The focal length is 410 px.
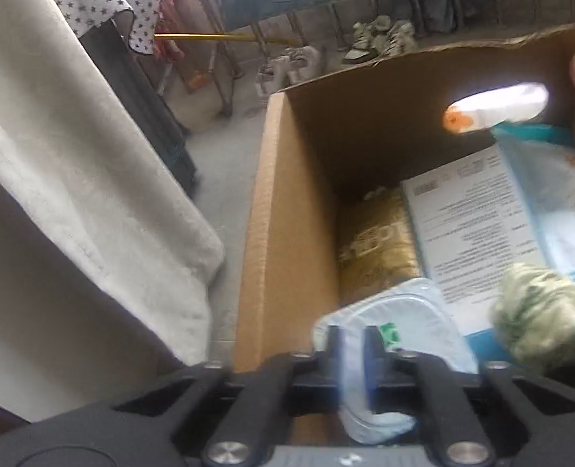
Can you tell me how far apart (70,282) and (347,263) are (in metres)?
0.534

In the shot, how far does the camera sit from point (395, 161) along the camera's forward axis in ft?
0.943

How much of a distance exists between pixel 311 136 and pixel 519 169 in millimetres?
145

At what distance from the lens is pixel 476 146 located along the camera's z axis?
0.265m

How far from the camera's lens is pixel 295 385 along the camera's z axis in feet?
0.328

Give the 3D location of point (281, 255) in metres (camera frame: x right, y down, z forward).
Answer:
(-0.003, 0.009, 0.177)

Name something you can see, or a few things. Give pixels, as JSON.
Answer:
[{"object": "small pale-blue wipes packet", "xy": [399, 320]}]

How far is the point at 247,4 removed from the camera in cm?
130.1

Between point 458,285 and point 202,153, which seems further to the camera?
point 202,153

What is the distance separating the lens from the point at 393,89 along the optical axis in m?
0.253

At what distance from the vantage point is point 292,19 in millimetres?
1372

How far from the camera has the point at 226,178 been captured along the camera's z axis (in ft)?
3.840

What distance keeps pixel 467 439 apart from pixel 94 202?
2.145 ft

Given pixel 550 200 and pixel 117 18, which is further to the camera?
pixel 117 18

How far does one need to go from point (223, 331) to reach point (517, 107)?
0.718 metres

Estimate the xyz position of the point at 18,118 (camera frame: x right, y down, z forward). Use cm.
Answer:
(-40.6, -17.0, 48.7)

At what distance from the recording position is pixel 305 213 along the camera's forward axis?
22.9 cm
